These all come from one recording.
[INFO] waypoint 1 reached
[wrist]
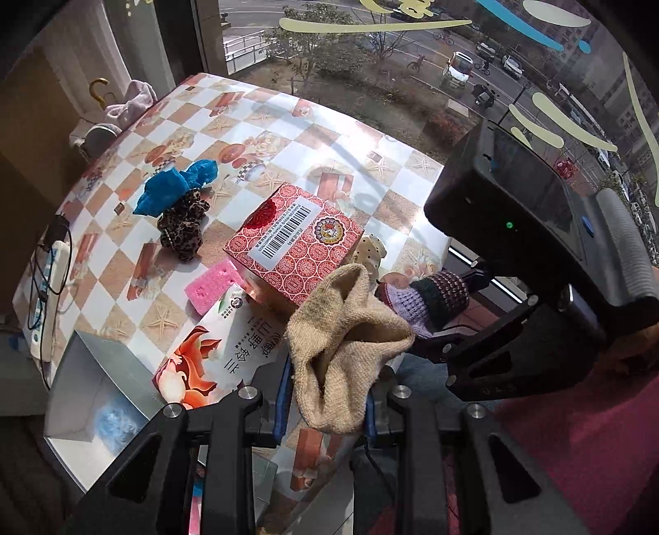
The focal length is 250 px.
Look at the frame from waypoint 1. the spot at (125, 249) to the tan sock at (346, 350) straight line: 0.403 m
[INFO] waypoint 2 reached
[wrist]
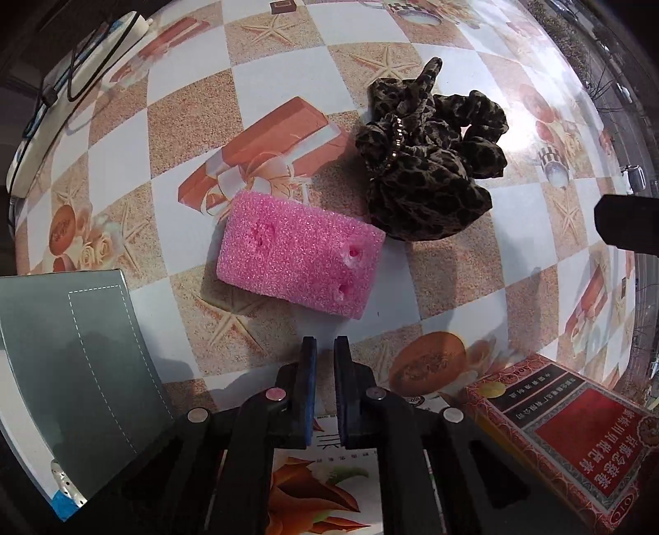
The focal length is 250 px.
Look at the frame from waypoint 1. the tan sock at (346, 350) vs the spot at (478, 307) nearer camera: the tan sock at (346, 350)
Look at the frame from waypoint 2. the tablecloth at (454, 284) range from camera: 0.125 m
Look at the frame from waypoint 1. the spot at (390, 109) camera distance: 1.387 m
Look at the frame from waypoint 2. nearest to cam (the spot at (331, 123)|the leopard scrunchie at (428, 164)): the leopard scrunchie at (428, 164)
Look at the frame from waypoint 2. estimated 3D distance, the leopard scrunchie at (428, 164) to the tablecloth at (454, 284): 0.067 m
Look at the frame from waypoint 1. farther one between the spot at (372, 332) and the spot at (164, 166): the spot at (164, 166)
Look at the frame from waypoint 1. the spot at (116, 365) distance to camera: 0.204 m
